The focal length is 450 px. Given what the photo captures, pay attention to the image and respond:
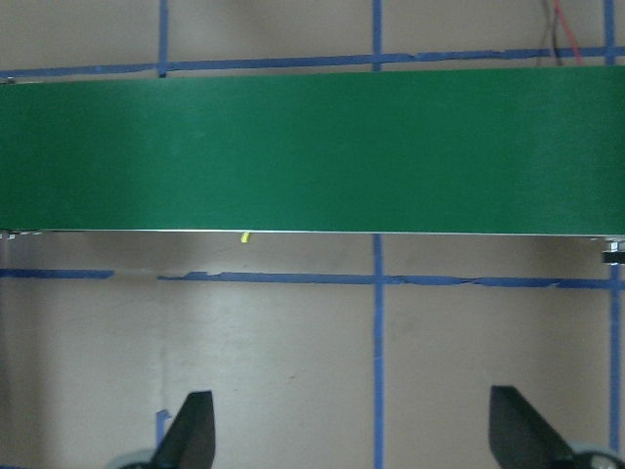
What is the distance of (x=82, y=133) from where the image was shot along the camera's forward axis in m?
0.445

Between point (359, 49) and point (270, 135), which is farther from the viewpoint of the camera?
point (359, 49)

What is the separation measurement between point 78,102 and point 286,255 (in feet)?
0.850

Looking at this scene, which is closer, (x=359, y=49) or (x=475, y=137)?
(x=475, y=137)

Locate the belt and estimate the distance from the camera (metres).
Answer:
(312,152), 0.418 metres

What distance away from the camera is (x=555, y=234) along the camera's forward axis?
1.274ft

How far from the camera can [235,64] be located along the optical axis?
0.500m

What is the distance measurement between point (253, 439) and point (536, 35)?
52.4 cm

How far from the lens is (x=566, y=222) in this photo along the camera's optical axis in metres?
0.388

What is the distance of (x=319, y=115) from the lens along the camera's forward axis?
0.418m

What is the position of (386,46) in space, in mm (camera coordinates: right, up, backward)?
(74, 200, -481)

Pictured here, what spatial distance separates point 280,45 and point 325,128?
14.1 cm

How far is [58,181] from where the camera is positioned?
447 mm

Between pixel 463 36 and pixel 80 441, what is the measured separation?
621 mm

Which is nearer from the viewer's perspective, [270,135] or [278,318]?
[270,135]

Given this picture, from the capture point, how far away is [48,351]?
52.6 centimetres

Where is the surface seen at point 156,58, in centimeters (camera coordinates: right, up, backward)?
(-18.1, 19.9, -51.0)

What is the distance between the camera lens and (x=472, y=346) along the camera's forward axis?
1.549ft
